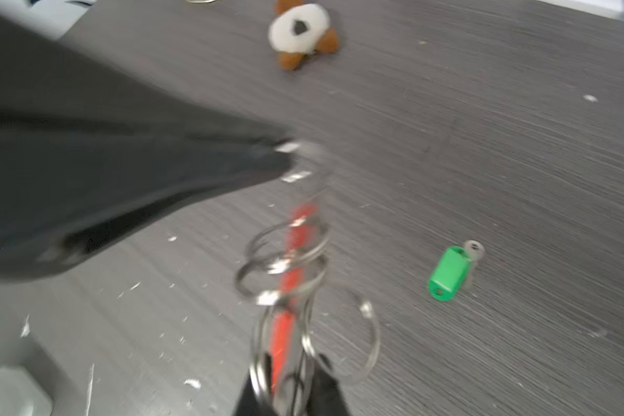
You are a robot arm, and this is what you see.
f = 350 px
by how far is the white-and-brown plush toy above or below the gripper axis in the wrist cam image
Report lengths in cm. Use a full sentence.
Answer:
In the tool frame, the up-or-down offset from the tool line to the white-and-brown plush toy is 3.3 cm up.
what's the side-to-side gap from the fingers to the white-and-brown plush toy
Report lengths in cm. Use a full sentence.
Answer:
The horizontal offset in the image from the tool tip to the white-and-brown plush toy is 1.3 cm right.
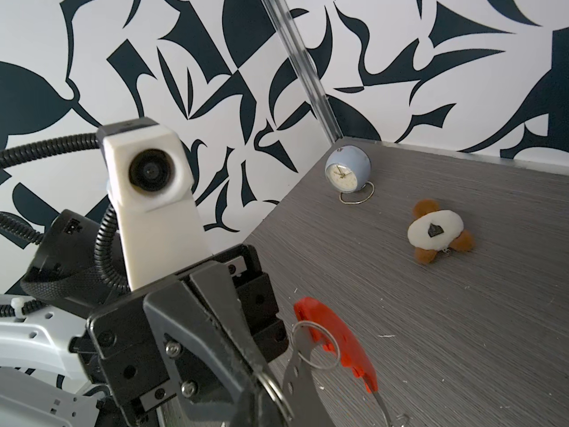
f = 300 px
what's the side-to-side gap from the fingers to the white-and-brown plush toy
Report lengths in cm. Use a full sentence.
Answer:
The horizontal offset in the image from the tool tip to the white-and-brown plush toy is 27.2 cm right.
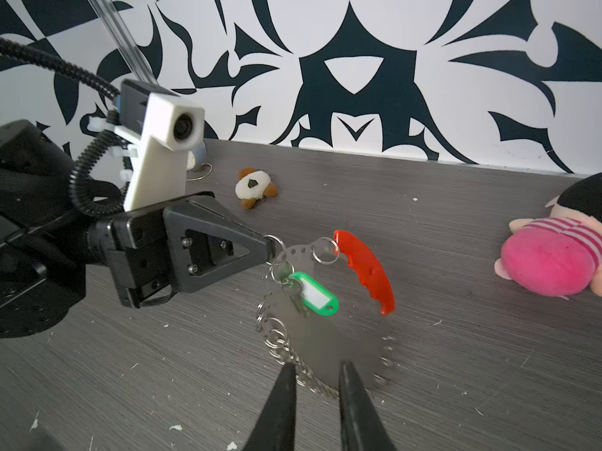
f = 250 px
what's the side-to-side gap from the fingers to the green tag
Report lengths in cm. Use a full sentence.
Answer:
The horizontal offset in the image from the tool tip to the green tag is 0.6 cm right.
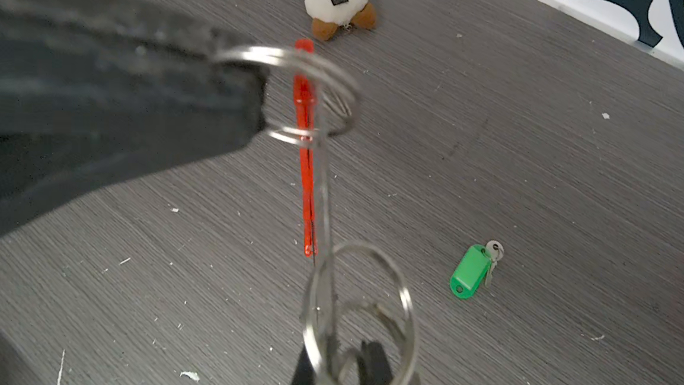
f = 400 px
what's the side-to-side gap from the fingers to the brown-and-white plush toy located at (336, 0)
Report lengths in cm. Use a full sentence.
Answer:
The horizontal offset in the image from the tool tip to the brown-and-white plush toy located at (336, 0) is 0.9 cm left.
